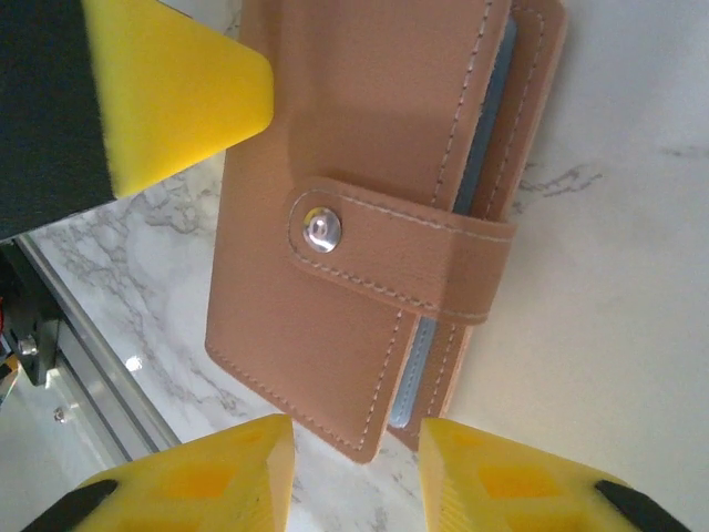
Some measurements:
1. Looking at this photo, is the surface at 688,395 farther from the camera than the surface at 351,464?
no
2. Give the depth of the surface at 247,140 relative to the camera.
around 11 cm
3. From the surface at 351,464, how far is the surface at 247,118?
around 10 cm
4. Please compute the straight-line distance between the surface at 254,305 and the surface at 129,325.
around 13 cm
